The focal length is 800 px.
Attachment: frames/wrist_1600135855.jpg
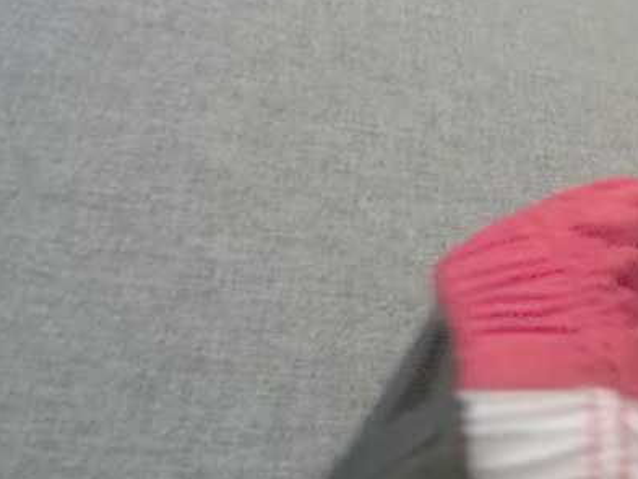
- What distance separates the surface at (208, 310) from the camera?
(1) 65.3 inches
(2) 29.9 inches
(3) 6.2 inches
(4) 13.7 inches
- 3
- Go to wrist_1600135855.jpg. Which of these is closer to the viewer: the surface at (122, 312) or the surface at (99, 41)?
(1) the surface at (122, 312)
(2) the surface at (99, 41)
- 1
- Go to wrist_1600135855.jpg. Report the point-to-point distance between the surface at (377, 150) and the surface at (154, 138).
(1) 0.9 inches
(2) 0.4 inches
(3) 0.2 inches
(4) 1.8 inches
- 4
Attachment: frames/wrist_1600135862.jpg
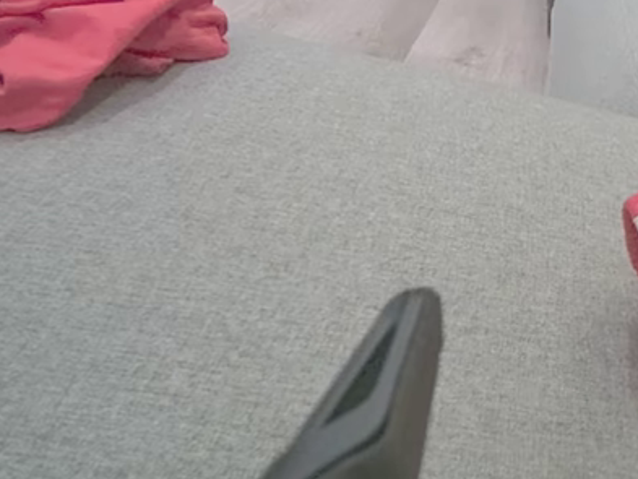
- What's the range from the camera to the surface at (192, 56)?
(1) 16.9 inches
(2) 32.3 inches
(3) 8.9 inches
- 1
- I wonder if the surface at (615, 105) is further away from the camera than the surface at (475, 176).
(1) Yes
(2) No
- 1
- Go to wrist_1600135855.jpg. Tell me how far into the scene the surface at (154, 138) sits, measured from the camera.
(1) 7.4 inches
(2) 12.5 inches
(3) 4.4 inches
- 1
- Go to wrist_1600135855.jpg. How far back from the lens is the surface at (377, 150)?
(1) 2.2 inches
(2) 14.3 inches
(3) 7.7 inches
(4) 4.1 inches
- 3
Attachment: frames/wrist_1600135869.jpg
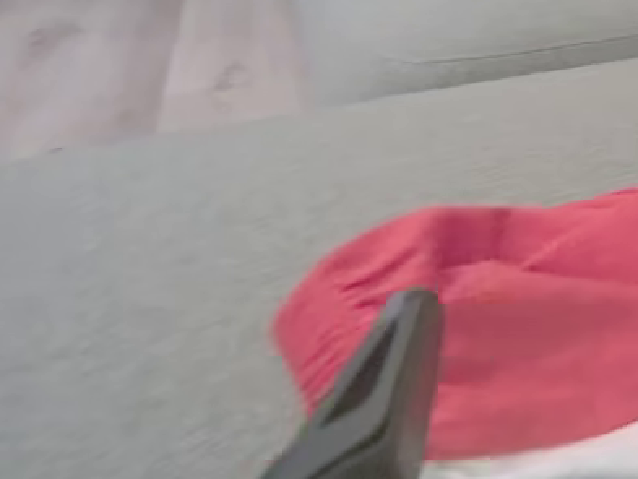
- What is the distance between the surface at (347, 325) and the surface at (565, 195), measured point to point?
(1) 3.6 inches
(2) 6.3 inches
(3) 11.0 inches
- 2
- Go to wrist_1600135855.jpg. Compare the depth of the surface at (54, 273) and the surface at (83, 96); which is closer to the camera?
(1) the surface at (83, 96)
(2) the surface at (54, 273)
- 2
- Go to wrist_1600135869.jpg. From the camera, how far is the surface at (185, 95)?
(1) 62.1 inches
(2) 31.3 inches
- 1
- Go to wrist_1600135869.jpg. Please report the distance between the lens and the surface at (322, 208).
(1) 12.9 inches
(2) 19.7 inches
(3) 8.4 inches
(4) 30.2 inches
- 1
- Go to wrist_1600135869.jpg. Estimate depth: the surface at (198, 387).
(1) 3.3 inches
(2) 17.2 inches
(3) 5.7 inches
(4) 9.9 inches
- 4
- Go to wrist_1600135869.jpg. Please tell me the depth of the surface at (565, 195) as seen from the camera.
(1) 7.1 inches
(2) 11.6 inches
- 2
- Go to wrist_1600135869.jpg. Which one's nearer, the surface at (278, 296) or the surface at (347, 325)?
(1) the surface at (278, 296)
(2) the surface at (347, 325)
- 2
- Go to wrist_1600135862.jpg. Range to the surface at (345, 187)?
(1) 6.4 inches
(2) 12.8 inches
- 2
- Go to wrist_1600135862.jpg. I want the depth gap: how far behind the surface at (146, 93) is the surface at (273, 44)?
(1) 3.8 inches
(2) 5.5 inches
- 1
